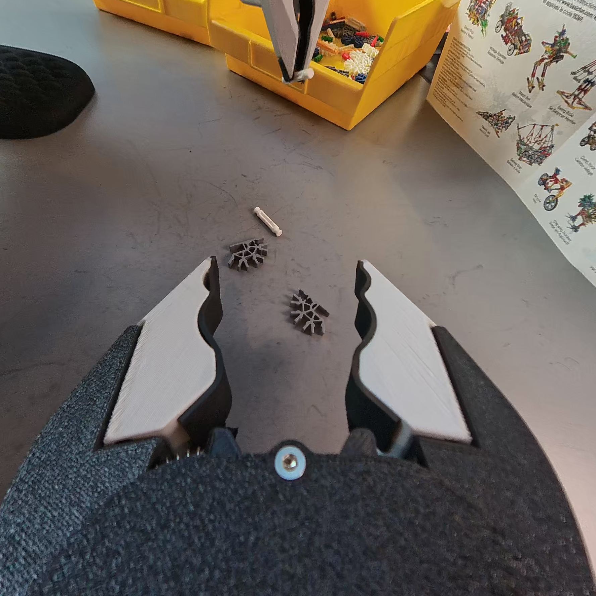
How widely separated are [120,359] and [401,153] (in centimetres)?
33.7

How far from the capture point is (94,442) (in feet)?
0.19

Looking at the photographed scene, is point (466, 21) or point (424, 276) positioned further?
point (466, 21)

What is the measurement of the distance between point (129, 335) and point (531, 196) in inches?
14.75

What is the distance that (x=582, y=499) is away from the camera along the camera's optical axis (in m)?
0.17

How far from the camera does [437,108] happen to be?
35.8 cm

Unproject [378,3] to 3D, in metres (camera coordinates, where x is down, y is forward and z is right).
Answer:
(-0.458, 0.409, 0.123)

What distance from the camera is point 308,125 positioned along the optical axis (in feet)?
1.00

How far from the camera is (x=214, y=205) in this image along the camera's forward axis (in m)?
0.23

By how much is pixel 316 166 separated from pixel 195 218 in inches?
5.35

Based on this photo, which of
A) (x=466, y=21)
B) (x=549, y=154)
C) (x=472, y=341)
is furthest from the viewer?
(x=466, y=21)

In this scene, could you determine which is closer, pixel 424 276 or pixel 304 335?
pixel 304 335

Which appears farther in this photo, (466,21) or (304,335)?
(466,21)

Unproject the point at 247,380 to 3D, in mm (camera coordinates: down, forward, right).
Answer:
(51, 170, -32)

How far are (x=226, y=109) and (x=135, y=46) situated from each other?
17.6 centimetres

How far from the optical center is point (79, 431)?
0.06 meters

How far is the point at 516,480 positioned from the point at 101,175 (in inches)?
12.28

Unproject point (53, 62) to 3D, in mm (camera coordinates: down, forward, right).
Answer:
(-245, 263, -253)

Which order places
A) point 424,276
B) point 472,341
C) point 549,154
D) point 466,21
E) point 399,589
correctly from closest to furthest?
point 399,589
point 472,341
point 424,276
point 549,154
point 466,21

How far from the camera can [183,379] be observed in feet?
0.24

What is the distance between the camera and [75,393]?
6.8cm

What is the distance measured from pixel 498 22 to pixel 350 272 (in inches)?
11.57

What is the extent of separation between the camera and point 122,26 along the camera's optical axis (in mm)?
354
